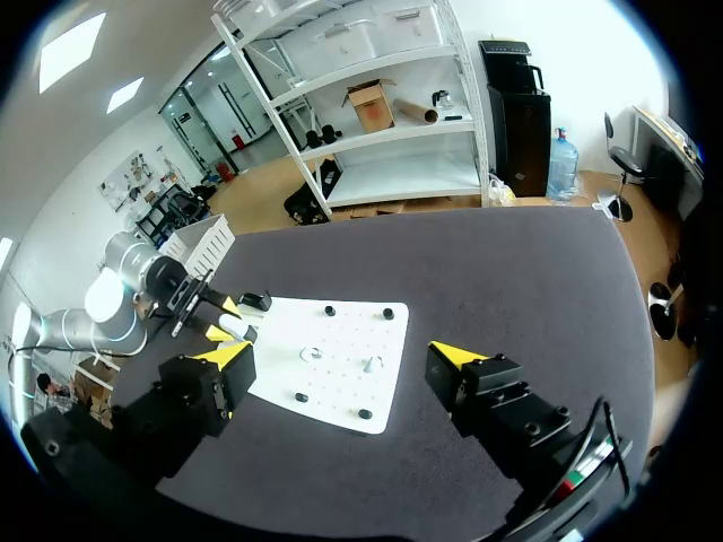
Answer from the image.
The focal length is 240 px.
- Check whether the distance from the camera to the spot at (228, 180) exceeds 600 centimetres.
- no
- Check whether the distance from the camera to the spot at (365, 192) exceeds 200 centimetres.
- no
- Check whether the distance from the camera to the spot at (324, 344) exceeds 50 centimetres.
- no
- Check whether the distance from the camera to the spot at (390, 444) exceeds 45 centimetres.
- no
- Check whether the distance from the camera to the spot at (294, 360) exceeds 20 centimetres.
- yes
- Check whether the distance from the camera to the spot at (149, 237) exceeds 180 centimetres.
- yes
- need distance the spot at (462, 79) to the spot at (390, 444)
- 172.1 centimetres
- 70 centimetres — is the spot at (462, 79) closer than that to the camera?
- no
